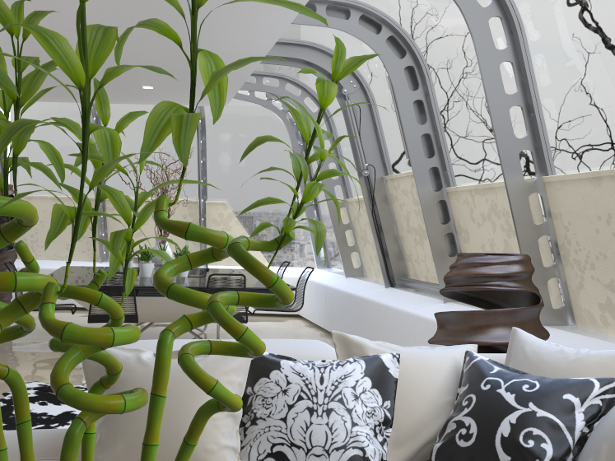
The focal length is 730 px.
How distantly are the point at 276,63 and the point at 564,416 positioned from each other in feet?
19.5

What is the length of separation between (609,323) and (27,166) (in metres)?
4.23

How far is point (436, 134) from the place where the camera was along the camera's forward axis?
20.9 feet

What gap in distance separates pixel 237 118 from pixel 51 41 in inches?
404

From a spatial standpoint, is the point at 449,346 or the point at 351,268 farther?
the point at 351,268

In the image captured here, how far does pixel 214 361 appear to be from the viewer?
2.38m

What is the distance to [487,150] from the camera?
5641 millimetres

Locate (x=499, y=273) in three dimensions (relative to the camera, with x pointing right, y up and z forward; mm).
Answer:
(1032, -234, 3934)

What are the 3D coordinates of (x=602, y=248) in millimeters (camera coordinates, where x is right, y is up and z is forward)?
(1788, -109, 4450)

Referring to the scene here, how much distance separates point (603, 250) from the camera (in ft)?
14.6

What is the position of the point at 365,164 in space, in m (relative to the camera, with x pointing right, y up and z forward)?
(0.62, 0.70, 7.74)

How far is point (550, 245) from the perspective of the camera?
5.12 metres

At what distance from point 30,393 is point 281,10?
3.45 metres

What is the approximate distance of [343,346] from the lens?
2698 millimetres

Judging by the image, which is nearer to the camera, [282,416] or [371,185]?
[282,416]

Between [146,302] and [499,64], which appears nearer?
[499,64]

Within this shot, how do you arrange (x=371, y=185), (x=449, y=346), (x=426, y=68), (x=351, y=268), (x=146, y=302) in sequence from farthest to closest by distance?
(x=351, y=268), (x=371, y=185), (x=146, y=302), (x=426, y=68), (x=449, y=346)

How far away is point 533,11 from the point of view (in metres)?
4.63

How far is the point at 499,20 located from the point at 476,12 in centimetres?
28

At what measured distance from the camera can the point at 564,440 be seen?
2.20 metres

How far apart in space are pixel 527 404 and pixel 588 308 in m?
2.72

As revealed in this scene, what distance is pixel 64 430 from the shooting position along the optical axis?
2.96m

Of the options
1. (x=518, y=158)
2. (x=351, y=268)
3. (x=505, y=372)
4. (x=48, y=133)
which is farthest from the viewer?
(x=48, y=133)
